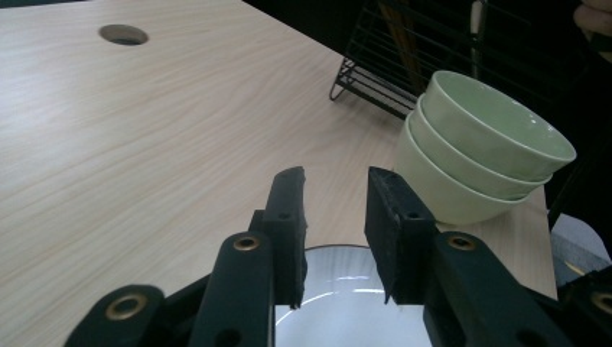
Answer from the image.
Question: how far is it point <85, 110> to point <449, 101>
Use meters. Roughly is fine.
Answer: 0.29 m.

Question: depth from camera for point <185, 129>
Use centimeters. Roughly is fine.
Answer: 28 cm.

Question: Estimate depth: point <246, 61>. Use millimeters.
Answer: 397 mm.

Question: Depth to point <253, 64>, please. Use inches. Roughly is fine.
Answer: 16 in.

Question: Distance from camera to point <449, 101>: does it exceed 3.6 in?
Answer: Yep.

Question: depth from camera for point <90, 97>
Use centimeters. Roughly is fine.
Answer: 27 cm.

